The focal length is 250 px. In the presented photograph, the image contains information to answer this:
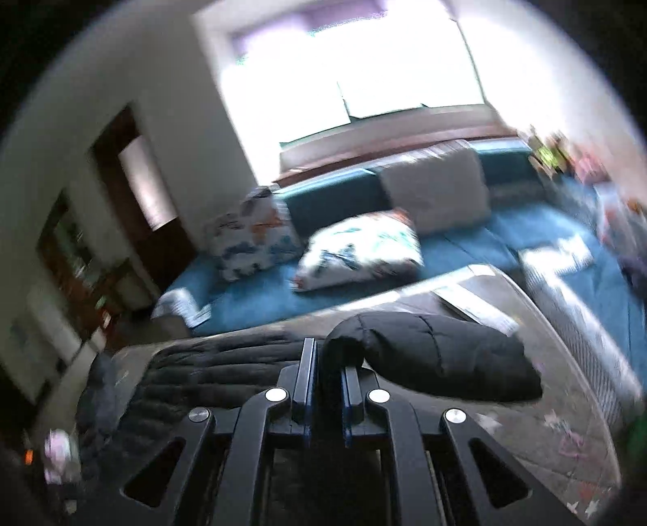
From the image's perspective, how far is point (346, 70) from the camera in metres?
1.870

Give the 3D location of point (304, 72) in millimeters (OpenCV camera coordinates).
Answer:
(-187, -1847, 1902)

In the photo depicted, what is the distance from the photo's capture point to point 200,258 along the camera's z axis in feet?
5.565

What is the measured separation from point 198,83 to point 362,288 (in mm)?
1850

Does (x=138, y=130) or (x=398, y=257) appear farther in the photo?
(x=138, y=130)

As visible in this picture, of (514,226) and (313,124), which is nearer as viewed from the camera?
(514,226)

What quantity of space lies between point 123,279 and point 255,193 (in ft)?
6.854

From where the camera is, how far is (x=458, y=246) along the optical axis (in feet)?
3.632

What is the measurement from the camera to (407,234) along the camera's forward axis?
1.195m

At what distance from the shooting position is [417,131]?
1.946 meters

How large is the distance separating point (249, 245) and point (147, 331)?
5.647 ft

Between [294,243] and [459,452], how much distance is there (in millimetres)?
1608

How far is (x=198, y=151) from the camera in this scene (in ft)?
5.346

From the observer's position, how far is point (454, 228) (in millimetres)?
1269

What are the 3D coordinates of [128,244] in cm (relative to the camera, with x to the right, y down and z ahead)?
(-208.0, -23.1, 208.0)

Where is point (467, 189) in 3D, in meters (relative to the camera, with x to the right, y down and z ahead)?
(0.885, -0.468, 1.314)

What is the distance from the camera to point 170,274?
2354 millimetres

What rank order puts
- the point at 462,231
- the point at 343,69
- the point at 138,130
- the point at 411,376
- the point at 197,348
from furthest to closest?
the point at 343,69, the point at 138,130, the point at 462,231, the point at 197,348, the point at 411,376

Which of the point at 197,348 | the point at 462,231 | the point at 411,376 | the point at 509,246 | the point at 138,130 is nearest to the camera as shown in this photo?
the point at 411,376

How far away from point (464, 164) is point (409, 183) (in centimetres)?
38.9

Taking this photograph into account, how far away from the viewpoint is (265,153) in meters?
1.976

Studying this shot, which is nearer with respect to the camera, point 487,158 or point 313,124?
point 487,158

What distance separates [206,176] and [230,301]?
104.6 cm
